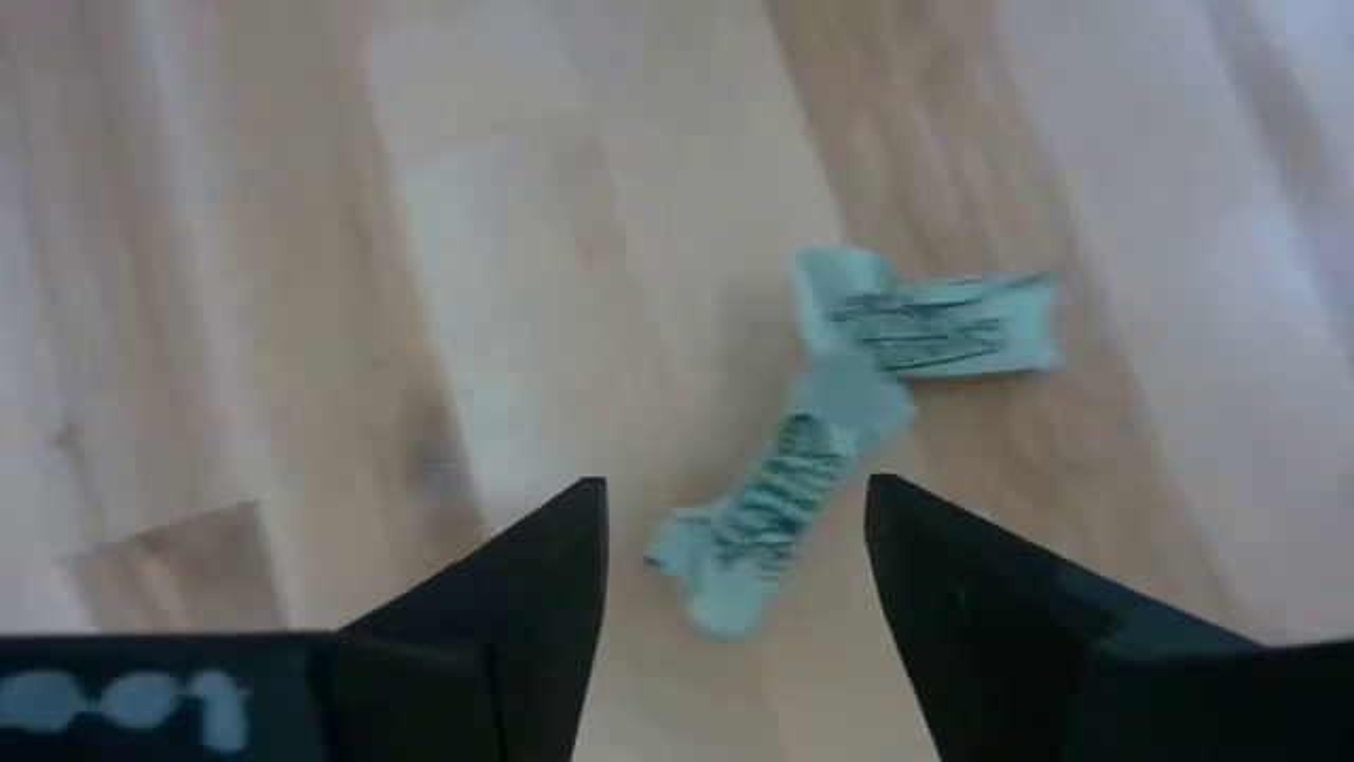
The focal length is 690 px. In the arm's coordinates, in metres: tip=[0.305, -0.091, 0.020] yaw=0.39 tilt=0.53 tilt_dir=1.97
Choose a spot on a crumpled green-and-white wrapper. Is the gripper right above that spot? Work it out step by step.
Crumpled green-and-white wrapper: pixel (849, 424)
Going straight down, the gripper lands at: (738, 509)
Error right in the image ≈ 0.020 m
Error up in the image ≈ 0.015 m
Image right, in the arm's axes = (cos(yaw), sin(yaw)) = (cos(0.39), sin(0.39)) = (0.925, 0.380)
Image up, in the arm's axes = (-sin(yaw), cos(yaw)) = (-0.380, 0.925)
Move = error right × image right + error up × image up = 0.020 × (0.925, 0.380) + 0.015 × (-0.380, 0.925) = (0.013, 0.021) m
New position = tip + move = (0.305, -0.091) + (0.013, 0.021) = (0.318, -0.070) m
Length of the move = √(0.013² + 0.021²) = 0.025 m
Lined up (within 0.02 m)? 0.025 ≥ 0.02, so no
